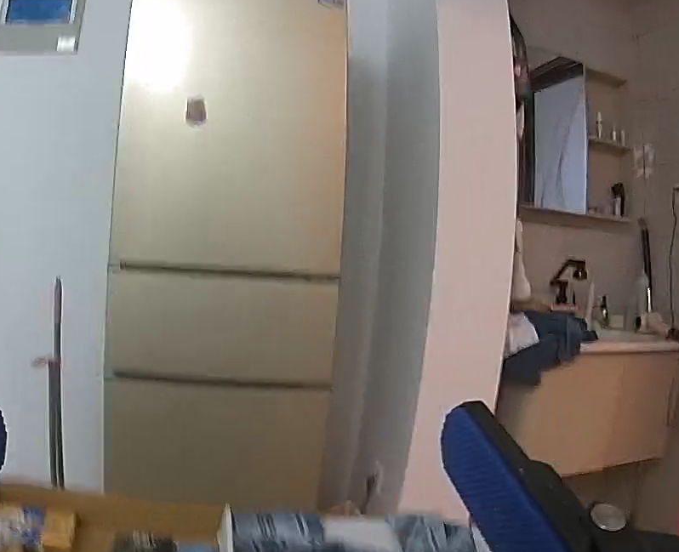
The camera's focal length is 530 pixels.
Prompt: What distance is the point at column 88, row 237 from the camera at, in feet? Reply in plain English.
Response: Roughly 4.9 feet from the viewpoint.

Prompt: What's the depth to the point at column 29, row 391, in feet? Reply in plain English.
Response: About 4.8 feet.

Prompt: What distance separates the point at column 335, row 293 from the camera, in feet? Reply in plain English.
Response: Looks like 3.8 feet.

